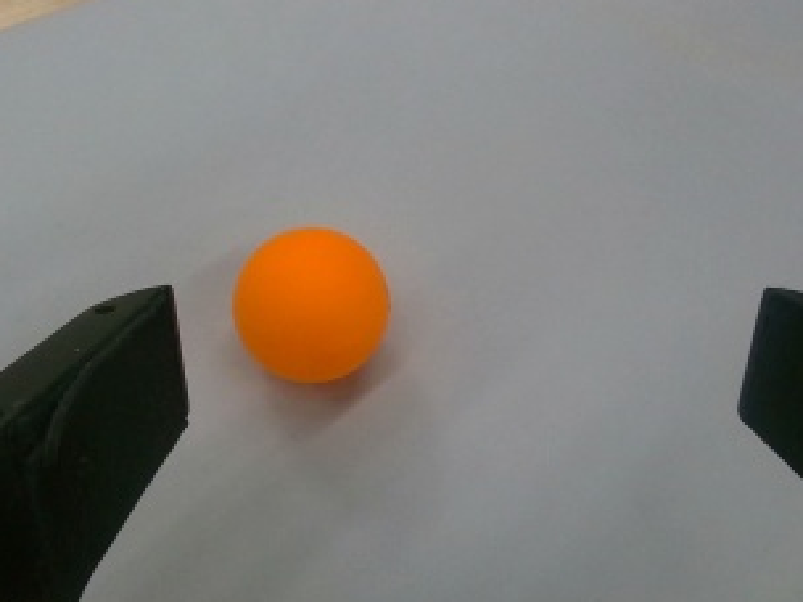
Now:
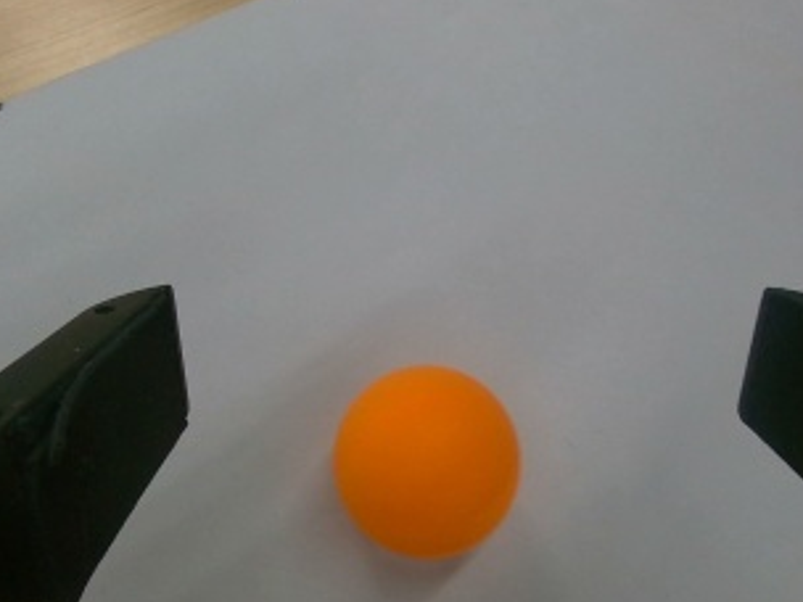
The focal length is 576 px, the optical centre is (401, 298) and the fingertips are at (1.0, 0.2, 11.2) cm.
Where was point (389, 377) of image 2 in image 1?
[283, 239]
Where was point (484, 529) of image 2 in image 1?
[364, 357]
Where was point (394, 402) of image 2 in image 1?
[284, 252]
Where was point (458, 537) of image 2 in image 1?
[342, 363]
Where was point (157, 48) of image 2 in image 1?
[89, 9]
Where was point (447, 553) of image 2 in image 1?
[332, 376]
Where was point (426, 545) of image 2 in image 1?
[313, 367]
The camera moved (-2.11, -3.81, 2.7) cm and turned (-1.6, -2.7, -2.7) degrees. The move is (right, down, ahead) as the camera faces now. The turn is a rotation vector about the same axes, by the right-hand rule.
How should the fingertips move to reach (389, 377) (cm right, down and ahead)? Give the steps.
Same point in image 1: (283, 239)
Lens distortion: small
With the camera's turn undone = (283, 239) rotated by (1.6, 2.7, 2.7) degrees = (314, 218)
Parallax in y = 218 - 377 = -159 px
Pixels from centre = 218 - 298 = -80 px
Depth = (focal length * move down - pixels from centre * move ahead) / parallax = (576 * (-3.81) - (-80) * 2.7) / (-159) = (-2194.56 - (-216)) / (-159) = -1978.56 / (-159) = 12.4 cm
Right of the camera = (x - centre x) * depth / focal length = (389 - 401) * 12.4 / 576 = -0.3 cm
Down from the camera = (y - centre y) * depth / focal length = (377 - 298) * 12.4 / 576 = 1.7 cm
Offset = (right, down, depth) - fingertips = (-0.3, 1.7, 12.4) - (1.0, 0.2, 11.2) = (-1.3, 1.5, 1.2) cm
Between the fingers? no
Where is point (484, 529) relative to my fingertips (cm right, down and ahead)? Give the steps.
Same point in image 1: (364, 357)
Lens distortion: small
With the camera's turn undone = (364, 357) rotated by (1.6, 2.7, 2.7) degrees = (389, 340)
Parallax in y = 340 - 529 = -189 px
Pixels from centre = 340 - 298 = 42 px
Depth = (focal length * move down - pixels from centre * move ahead) / parallax = (576 * (-3.81) - 42 * 2.7) / (-189) = (-2194.56 - 113.4) / (-189) = -2307.96 / (-189) = 12.2 cm
Right of the camera = (x - centre x) * depth / focal length = (484 - 401) * 12.2 / 576 = 1.8 cm
Down from the camera = (y - centre y) * depth / focal length = (529 - 298) * 12.2 / 576 = 4.9 cm
Offset = (right, down, depth) - fingertips = (1.8, 4.9, 12.2) - (1.0, 0.2, 11.2) = (0.8, 4.7, 1.0) cm
Between the fingers? no
